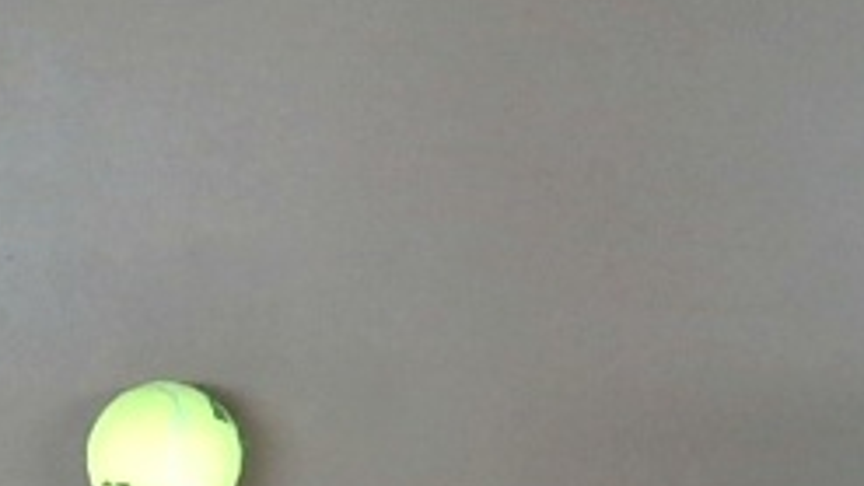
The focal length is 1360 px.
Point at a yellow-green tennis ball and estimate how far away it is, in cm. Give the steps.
Position in the image: (162, 442)
Endpoints: (89, 456), (239, 456)
Size in pixels = 239 − 89 = 150 px
Actual size ≈ 6.6 cm
Distance = focal length × actual size / size in pixels = 1360 × 6.6 / 150 = 59.8 cm
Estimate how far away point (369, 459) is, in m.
0.65
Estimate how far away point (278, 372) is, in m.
0.64
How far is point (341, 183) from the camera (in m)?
0.64
